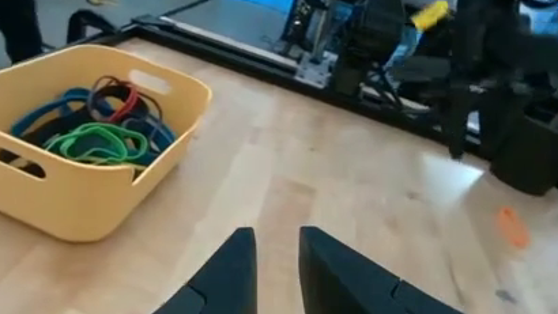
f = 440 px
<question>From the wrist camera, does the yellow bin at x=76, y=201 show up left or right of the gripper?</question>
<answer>left</answer>
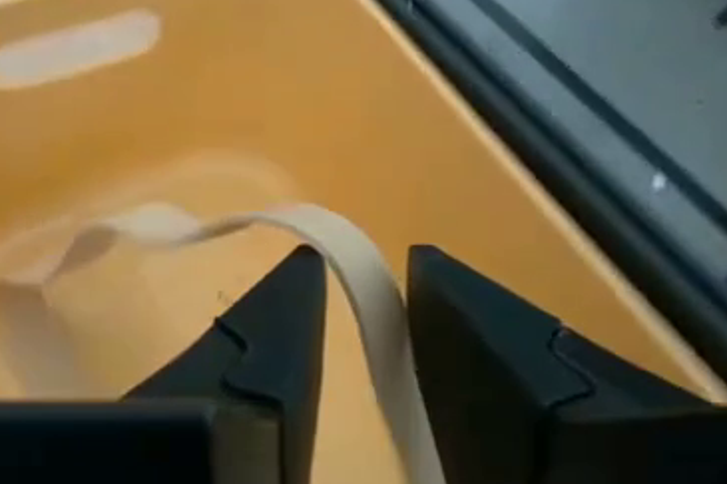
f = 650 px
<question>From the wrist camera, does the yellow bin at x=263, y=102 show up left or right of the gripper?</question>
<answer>left</answer>
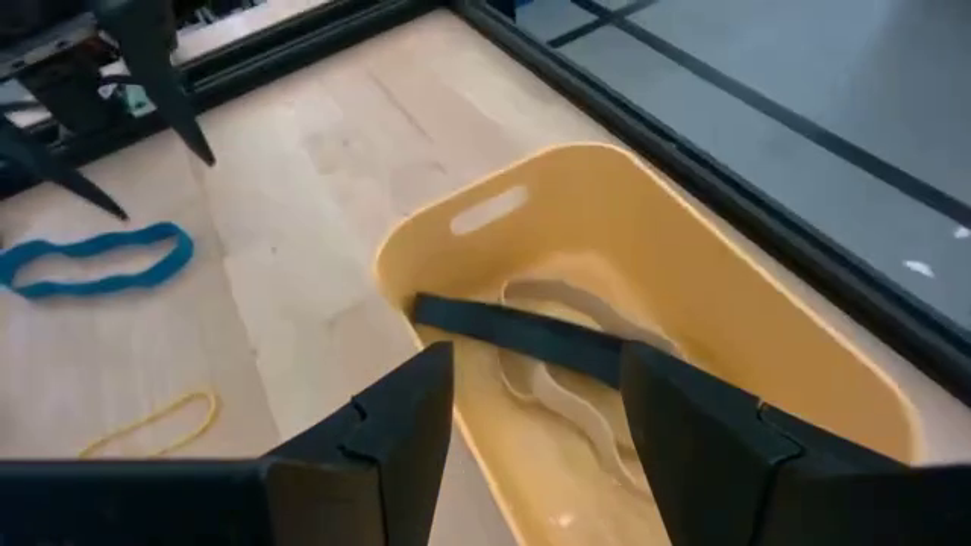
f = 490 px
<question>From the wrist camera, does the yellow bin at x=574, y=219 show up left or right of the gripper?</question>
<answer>right</answer>
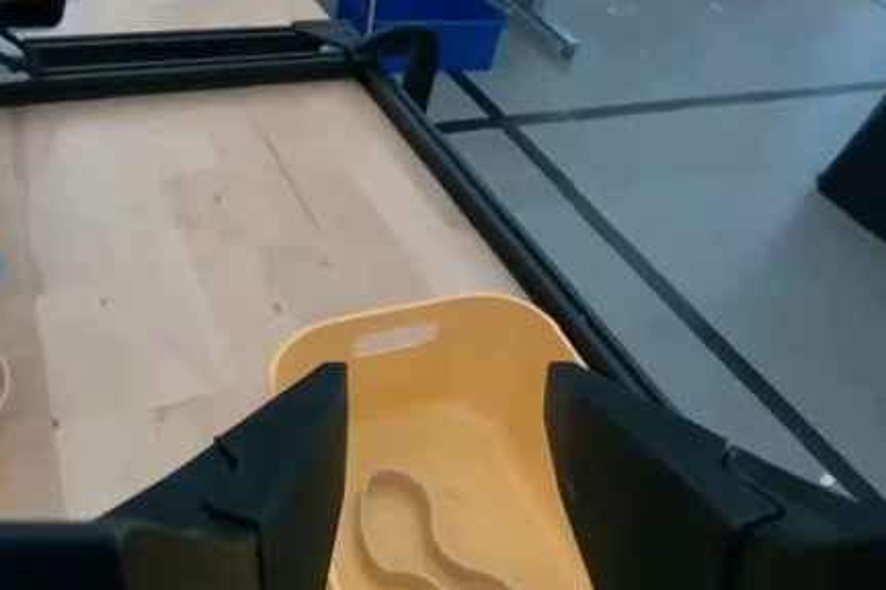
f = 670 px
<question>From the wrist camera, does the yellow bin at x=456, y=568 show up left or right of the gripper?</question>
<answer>right</answer>
